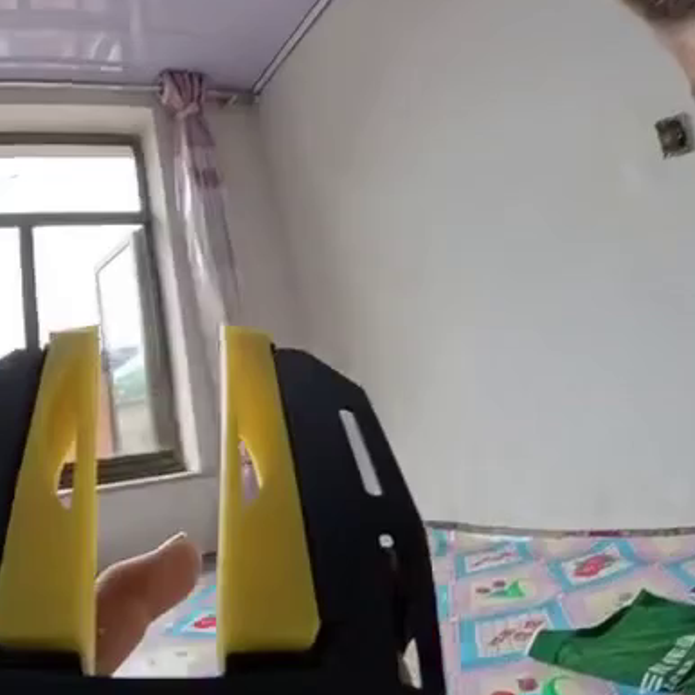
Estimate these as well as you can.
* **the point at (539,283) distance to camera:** 166.6cm
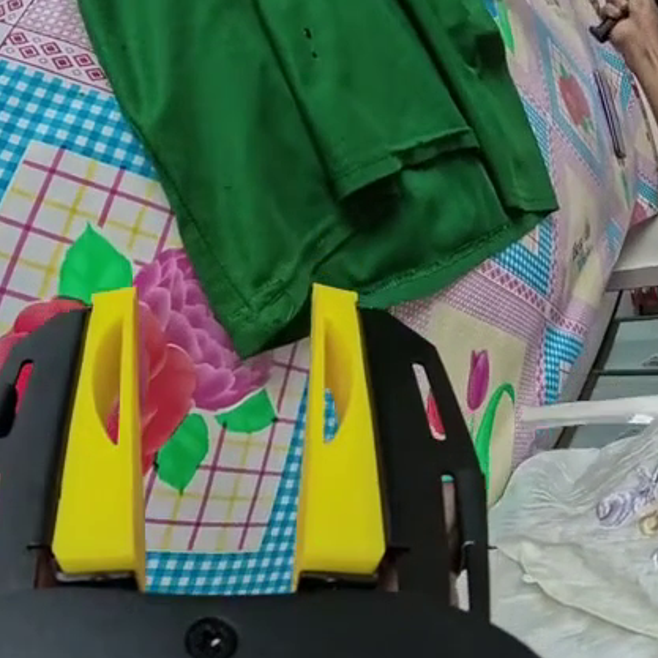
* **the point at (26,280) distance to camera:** 15.6cm
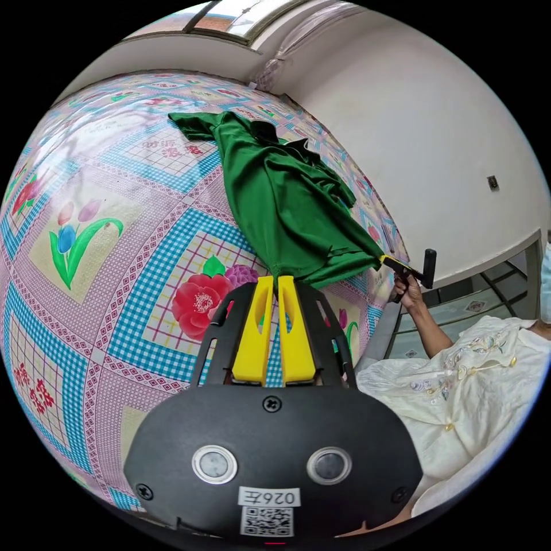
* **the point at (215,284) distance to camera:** 22.3cm
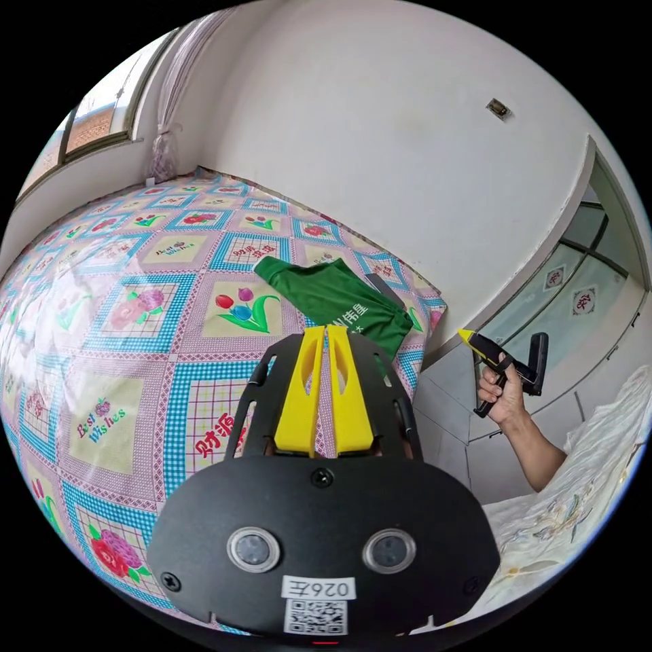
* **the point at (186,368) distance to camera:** 28.9cm
